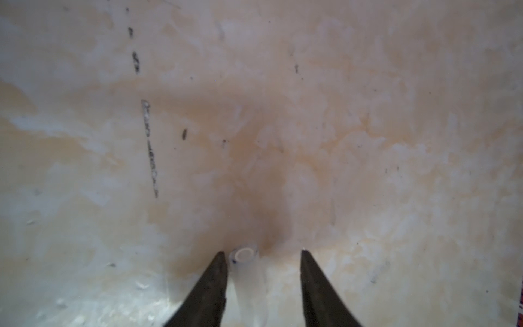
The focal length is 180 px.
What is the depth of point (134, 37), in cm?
8.1
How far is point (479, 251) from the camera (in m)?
0.166
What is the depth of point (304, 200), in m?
0.111
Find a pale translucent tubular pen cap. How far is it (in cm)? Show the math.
Pixel: (246, 269)
Edges: (235, 291), (264, 283)
Size in pixels = sqrt((264 - 235)^2 + (291 - 283)^2) = 30 px
True size: about 1.7 cm
Depth = focal length * true size / size in pixels = 180 * 1.7 / 30 = 10.2 cm
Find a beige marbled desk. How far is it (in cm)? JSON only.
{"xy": [368, 142], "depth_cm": 12.2}
